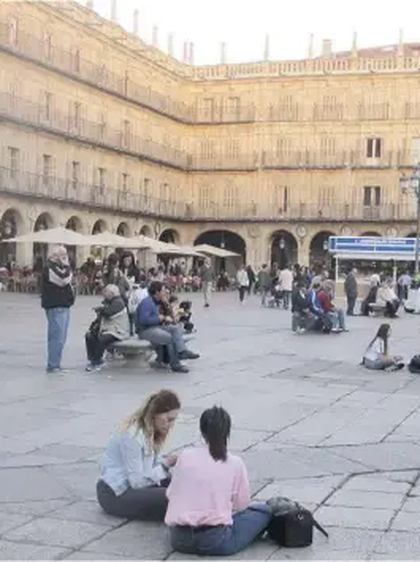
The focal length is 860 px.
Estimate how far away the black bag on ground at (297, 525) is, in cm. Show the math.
Edge pixels: (266, 531), (327, 532)
Physical span ≈ 30.4 cm
Span in the image = √((327 - 266)² + (532 - 531)²) = 61 px
Depth = focal length × physical span / span in the image = 860 × 30.4 / 61 = 428.6 cm
